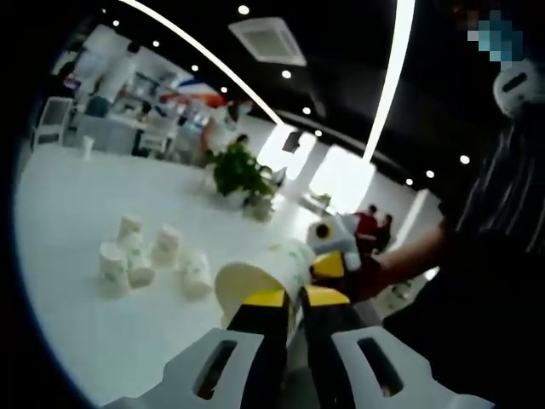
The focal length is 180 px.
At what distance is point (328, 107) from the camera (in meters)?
3.674

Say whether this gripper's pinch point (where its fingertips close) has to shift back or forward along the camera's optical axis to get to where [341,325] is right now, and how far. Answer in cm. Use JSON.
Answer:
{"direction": "back", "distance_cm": 6.0}

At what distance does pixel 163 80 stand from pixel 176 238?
516.4 cm

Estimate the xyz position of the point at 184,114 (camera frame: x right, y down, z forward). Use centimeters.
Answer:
(-238.5, -210.1, 309.6)

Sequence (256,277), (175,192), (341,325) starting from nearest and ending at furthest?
(341,325), (256,277), (175,192)

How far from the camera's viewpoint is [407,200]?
4.800 meters

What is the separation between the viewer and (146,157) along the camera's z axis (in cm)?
206.4

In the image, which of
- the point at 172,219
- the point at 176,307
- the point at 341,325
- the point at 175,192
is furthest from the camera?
the point at 175,192

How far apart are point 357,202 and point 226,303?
5404 mm

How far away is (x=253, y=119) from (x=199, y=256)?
6349 mm

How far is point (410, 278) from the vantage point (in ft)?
0.959

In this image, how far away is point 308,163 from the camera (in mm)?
5392

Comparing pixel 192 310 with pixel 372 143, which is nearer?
pixel 192 310

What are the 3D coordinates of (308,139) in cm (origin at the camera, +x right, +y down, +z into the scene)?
(52.7, -219.5, 537.9)

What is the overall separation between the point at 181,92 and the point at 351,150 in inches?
208.04

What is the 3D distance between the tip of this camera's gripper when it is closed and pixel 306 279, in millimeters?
19

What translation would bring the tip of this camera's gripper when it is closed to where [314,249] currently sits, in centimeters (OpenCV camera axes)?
(3.9, 1.2, 15.6)

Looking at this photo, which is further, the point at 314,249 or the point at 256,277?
the point at 314,249

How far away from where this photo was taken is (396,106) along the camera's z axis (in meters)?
2.320

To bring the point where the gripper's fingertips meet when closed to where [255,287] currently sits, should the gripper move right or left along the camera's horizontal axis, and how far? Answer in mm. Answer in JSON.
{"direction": "left", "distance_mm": 20}

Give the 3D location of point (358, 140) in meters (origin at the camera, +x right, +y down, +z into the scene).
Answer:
(1.765, -1.847, 4.370)

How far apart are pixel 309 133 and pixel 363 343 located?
19.324 feet

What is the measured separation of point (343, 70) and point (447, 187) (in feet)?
12.969

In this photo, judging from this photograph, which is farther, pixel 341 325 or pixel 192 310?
pixel 192 310

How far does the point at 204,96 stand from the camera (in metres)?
4.198

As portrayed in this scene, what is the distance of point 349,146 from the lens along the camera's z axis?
202.61 inches

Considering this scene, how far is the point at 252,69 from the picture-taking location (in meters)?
3.166
